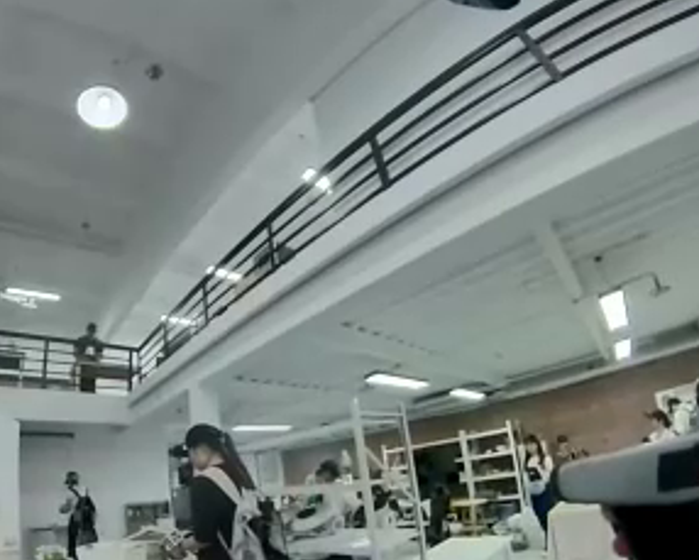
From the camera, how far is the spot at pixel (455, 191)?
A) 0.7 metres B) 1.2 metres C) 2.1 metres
C
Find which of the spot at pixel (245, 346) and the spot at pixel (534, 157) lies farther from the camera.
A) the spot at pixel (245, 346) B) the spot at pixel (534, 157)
A
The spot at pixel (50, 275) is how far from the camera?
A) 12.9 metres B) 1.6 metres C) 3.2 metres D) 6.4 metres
D
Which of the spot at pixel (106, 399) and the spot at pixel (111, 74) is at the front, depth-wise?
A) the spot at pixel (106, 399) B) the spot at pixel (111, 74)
B
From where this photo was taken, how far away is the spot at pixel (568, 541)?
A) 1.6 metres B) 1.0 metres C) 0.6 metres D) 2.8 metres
D
